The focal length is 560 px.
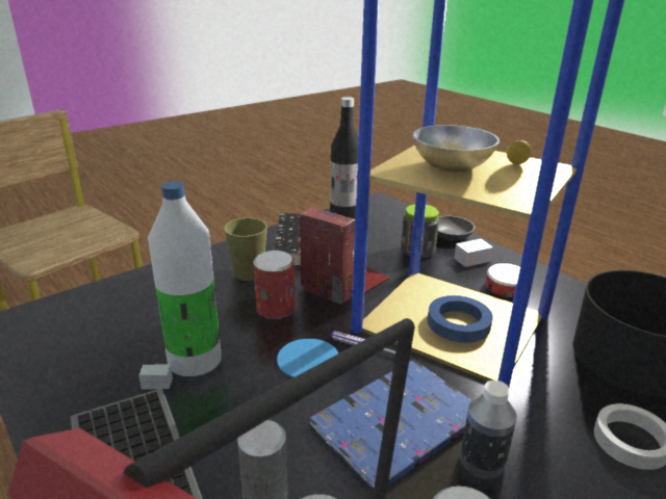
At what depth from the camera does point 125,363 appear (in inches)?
36.33

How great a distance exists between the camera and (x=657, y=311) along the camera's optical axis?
998 mm

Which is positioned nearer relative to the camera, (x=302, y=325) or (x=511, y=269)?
(x=302, y=325)

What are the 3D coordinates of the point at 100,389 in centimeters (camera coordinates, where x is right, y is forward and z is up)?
(-36.1, 86.8, -21.8)

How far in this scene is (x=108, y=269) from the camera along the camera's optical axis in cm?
274.1

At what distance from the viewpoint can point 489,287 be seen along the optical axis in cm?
113.1

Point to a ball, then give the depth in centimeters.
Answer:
[518,152], 89.8 centimeters

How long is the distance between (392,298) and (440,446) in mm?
367

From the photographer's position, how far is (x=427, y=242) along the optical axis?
1229mm

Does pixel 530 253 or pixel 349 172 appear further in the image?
pixel 349 172

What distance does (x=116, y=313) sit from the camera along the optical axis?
1.05 meters

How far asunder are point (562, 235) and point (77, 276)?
7.775ft

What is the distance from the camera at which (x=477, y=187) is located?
83.1 centimetres

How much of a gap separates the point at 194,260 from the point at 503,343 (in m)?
0.54

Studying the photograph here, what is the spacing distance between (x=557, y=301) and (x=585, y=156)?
330mm

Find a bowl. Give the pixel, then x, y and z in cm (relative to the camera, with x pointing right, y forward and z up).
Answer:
(457, 141), at (21.2, 95.1, 18.3)

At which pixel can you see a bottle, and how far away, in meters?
[344,163], 1.350 meters

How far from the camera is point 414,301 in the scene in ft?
3.55

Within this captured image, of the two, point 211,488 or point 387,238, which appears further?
point 387,238

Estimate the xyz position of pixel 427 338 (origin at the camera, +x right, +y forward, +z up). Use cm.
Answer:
(16.6, 98.2, -15.6)
